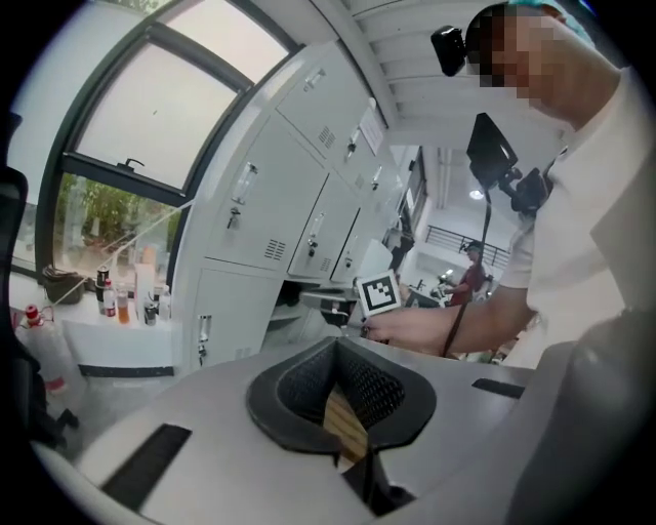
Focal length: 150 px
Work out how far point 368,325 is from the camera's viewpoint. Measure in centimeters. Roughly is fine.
28cm.

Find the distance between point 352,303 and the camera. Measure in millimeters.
275mm.

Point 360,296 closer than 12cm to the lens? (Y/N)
N.

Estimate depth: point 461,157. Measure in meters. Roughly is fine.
3.22m.

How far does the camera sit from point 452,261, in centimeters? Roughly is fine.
525cm.

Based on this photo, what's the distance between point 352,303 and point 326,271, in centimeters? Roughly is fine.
51cm.

